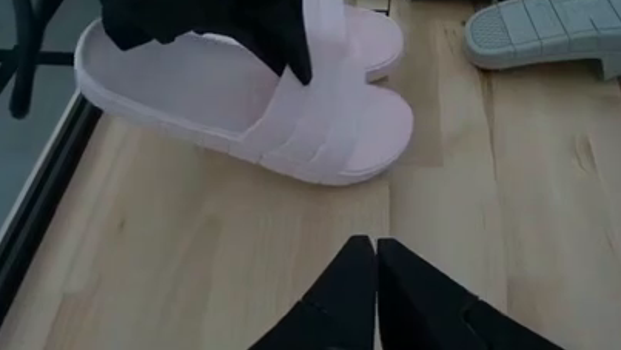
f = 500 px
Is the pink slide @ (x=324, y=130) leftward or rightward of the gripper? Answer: left
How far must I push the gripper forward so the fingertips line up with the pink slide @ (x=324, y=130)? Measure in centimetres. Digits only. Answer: 25
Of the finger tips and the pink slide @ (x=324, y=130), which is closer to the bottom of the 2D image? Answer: the finger tips
